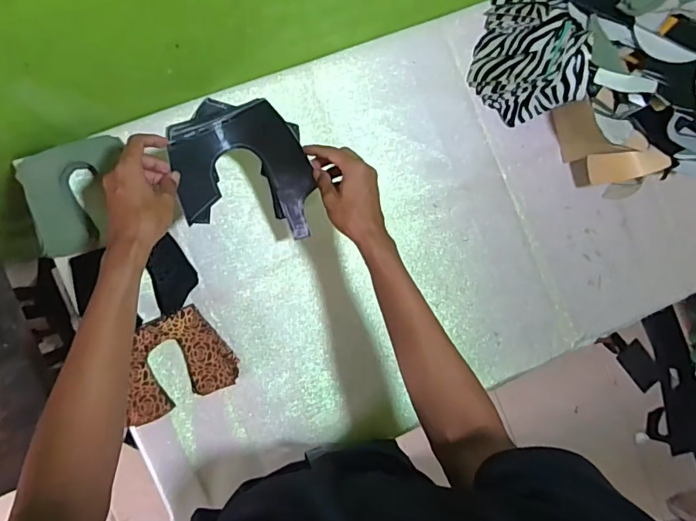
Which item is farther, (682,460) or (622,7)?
(682,460)

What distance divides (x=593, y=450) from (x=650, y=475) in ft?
0.74

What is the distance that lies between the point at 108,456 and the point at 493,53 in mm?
764

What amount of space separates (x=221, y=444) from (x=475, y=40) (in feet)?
2.48

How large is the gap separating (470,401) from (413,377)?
2.48 inches

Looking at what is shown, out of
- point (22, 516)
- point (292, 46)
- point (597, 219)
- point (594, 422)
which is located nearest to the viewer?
point (22, 516)

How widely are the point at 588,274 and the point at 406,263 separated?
0.33 metres

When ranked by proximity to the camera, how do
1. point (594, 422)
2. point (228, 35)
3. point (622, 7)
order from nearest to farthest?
point (228, 35)
point (622, 7)
point (594, 422)

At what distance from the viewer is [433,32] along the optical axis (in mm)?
788

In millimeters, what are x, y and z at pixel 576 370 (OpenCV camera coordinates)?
(751, 364, 1597)

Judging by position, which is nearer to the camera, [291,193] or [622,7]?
[291,193]

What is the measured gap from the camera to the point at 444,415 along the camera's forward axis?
481mm

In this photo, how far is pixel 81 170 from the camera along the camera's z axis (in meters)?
0.67

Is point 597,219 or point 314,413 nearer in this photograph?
point 314,413

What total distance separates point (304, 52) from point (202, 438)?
1.926 feet

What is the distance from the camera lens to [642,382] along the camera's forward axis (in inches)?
65.01

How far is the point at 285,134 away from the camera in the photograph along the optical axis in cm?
61.7

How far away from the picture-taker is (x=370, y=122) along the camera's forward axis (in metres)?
0.76

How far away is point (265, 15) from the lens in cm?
56.6

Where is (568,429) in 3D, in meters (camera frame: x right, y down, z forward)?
(0.719, 0.553, 1.582)

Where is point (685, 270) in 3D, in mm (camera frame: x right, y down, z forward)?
(602, 17, 870)

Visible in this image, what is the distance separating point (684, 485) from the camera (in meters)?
1.62

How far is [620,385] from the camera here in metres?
1.63
